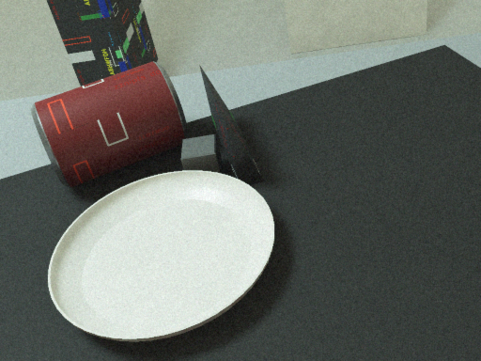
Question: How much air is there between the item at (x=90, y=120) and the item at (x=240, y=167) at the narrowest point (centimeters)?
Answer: 2.4

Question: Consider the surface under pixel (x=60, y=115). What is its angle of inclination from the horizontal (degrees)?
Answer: 29

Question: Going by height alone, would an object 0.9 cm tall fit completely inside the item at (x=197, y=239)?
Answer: Yep

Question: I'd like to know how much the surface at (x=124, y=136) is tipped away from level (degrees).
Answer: 82

